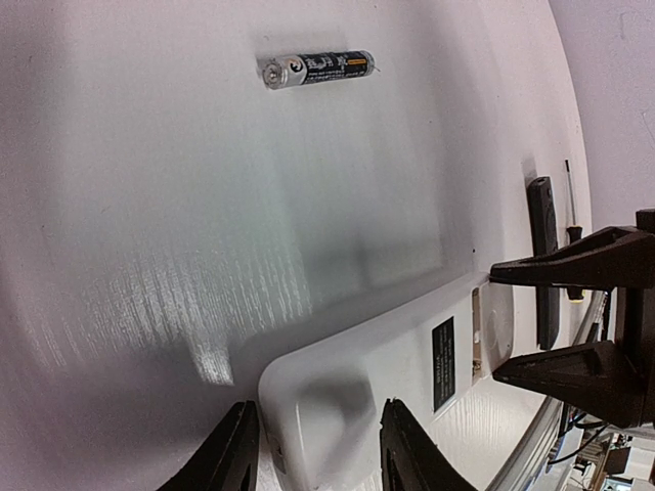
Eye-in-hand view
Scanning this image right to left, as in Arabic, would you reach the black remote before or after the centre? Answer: Before.
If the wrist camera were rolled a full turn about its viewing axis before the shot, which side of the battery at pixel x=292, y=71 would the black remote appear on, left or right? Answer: Right.
